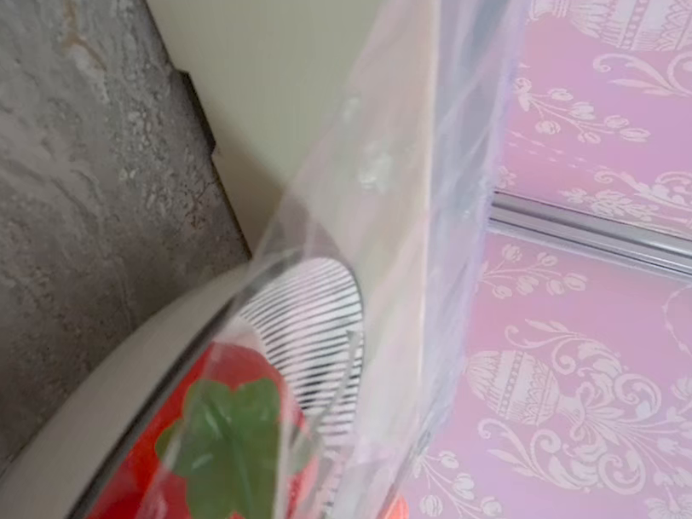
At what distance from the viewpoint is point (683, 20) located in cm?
56.1

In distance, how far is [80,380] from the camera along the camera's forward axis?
12.4 cm

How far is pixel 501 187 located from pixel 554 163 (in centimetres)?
9.1

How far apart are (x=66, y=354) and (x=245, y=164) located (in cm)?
6.3

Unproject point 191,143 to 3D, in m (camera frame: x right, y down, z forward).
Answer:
(-0.040, -0.028, 0.143)

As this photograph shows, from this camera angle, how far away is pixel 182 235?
5.94 inches

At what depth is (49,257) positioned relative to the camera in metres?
0.10

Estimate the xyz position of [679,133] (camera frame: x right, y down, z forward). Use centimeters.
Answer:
(30.1, -11.6, 67.5)

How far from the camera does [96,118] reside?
0.10 metres

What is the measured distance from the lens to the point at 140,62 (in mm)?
114

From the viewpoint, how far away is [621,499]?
0.75 m

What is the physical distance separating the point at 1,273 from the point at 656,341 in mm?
827

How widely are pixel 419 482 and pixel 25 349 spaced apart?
28.05 inches

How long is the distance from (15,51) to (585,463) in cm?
78.4

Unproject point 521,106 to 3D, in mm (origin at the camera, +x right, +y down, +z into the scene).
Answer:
(176, -157, 704)

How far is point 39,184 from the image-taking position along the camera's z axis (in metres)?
0.10

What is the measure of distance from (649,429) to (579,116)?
1.102 feet

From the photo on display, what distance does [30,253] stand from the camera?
0.10 metres
